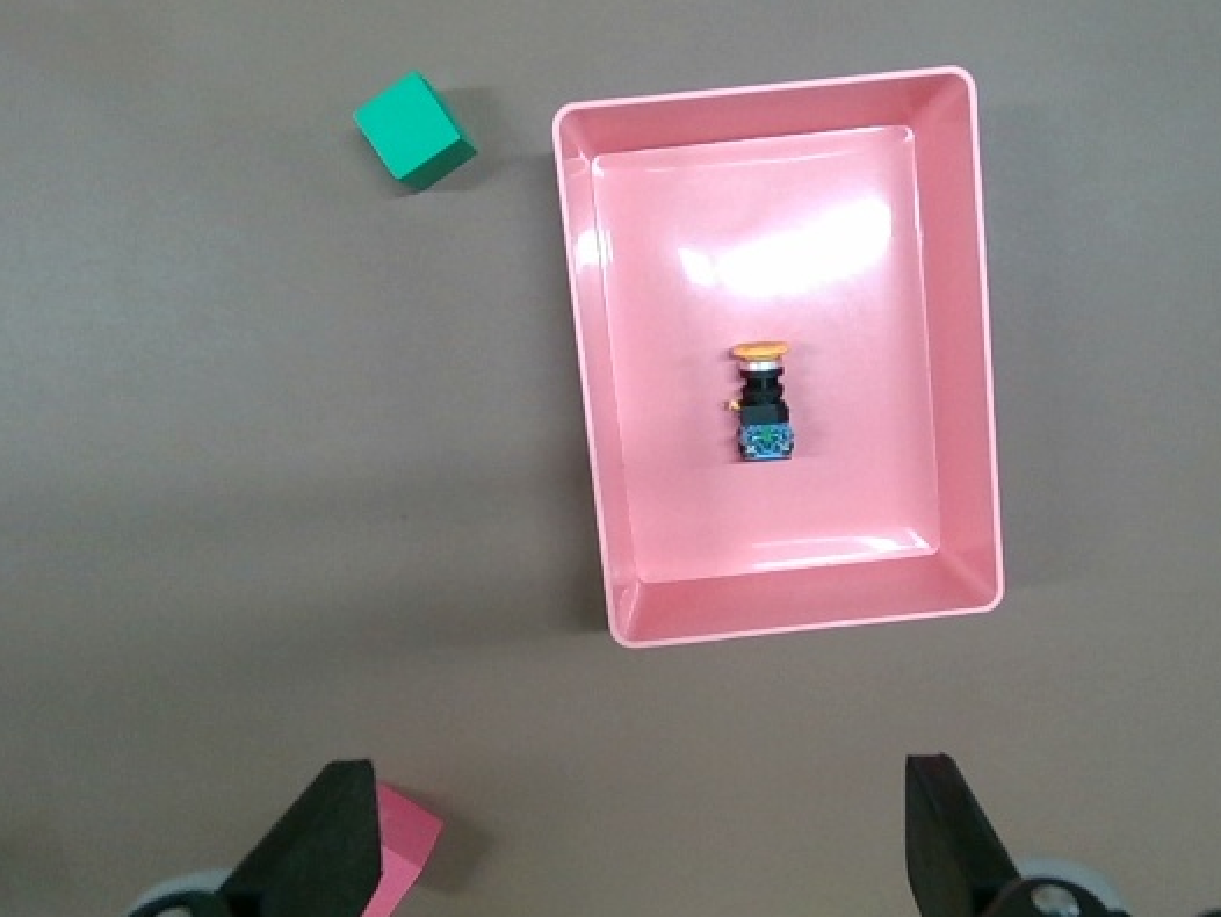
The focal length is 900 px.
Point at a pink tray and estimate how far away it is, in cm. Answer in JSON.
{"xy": [806, 214], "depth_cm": 60.6}
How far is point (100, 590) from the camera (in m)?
0.638
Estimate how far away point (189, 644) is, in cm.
64.4
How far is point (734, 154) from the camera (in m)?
0.600
